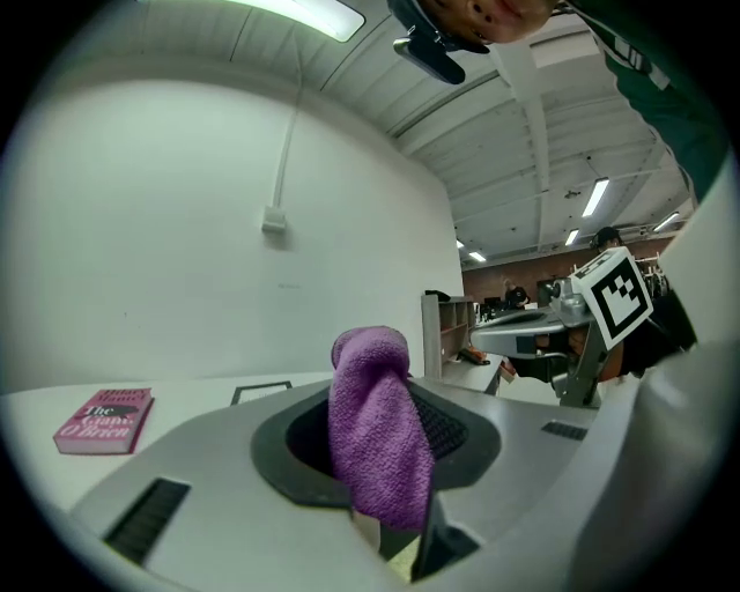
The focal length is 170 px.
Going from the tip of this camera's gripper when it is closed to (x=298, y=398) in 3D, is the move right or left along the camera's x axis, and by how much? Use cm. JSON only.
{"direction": "left", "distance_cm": 4.6}

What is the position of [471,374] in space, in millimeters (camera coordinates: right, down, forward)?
(738, 598, 1113)

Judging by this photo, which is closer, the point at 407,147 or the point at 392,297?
the point at 392,297

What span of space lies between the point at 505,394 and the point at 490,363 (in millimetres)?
1175

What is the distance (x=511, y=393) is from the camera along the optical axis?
68.80 inches

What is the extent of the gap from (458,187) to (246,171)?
2.501 m

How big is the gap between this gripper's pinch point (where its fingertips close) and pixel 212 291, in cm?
62.9

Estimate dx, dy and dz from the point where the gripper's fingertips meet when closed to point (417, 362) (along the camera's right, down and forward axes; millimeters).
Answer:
(317, 426, 1021)

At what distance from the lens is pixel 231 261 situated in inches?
19.71

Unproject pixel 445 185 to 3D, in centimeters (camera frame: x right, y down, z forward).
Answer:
(100.8, -144.8, 202.6)

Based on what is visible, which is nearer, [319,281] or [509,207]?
[319,281]

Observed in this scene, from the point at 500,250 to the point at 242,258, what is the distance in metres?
6.045

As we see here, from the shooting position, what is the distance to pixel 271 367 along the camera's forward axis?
1.818 ft

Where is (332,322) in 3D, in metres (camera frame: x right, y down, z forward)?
(-0.166, 0.126, 0.740)

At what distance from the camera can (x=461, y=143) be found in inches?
53.13

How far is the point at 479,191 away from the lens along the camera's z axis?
207.5cm

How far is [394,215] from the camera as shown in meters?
1.120

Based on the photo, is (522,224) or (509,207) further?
(522,224)

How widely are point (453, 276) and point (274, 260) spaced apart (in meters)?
1.636

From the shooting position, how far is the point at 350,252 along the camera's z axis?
84.0cm

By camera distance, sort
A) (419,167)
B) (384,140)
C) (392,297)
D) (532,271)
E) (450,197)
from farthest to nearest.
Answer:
(532,271) > (450,197) > (419,167) > (384,140) > (392,297)

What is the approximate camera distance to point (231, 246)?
0.502 meters

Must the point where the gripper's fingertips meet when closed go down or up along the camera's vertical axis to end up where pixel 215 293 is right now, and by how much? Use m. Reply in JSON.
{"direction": "up", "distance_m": 0.053}

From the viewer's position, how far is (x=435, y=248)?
4.826ft

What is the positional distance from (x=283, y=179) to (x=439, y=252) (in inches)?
53.54

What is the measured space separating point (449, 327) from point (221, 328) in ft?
4.553

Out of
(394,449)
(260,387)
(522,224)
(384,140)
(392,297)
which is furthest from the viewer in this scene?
(522,224)
